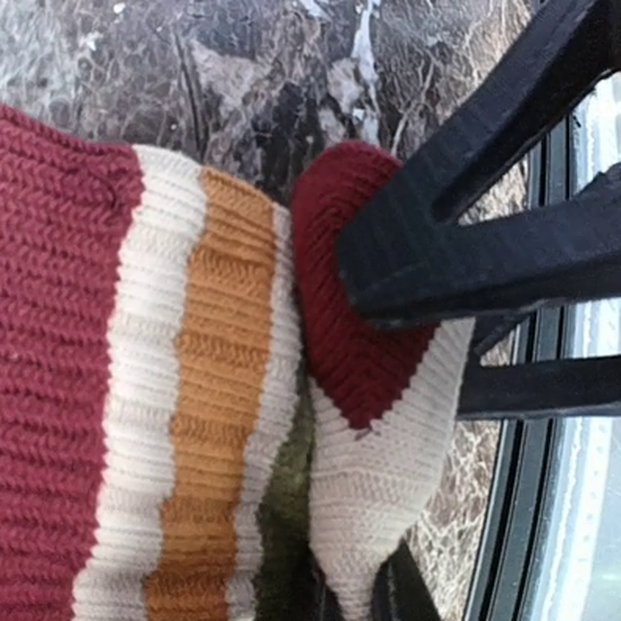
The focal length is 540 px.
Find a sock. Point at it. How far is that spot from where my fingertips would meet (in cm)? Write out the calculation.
Where the fingertips would meet: pixel (355, 554), depth ≈ 9.0 cm
Sock: pixel (385, 388), depth ≈ 7.9 cm
Forward = object depth - fingertip depth = 7.9 - 9.0 = -1.1 cm
Right of the fingertips ≈ 0.4 cm
Down from the fingertips ≈ -3.5 cm
Distance = √(forward² + right² + down²) = √((-1.1)² + 0.4² + (-3.5)²) = 3.7 cm
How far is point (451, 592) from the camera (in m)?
0.135
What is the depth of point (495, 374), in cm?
9.4
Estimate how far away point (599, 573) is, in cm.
23.7
